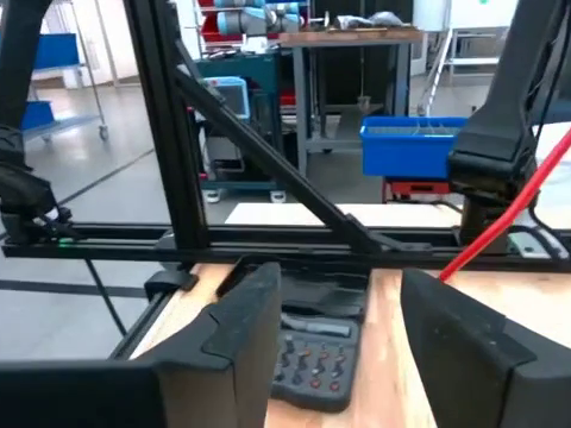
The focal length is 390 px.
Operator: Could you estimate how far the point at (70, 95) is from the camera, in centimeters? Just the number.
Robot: 496
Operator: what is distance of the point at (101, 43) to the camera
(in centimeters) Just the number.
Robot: 518
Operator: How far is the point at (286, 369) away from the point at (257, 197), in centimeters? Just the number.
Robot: 226
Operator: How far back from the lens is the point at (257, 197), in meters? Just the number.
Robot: 2.55
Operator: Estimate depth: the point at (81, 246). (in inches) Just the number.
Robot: 21
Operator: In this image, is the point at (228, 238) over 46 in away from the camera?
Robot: no
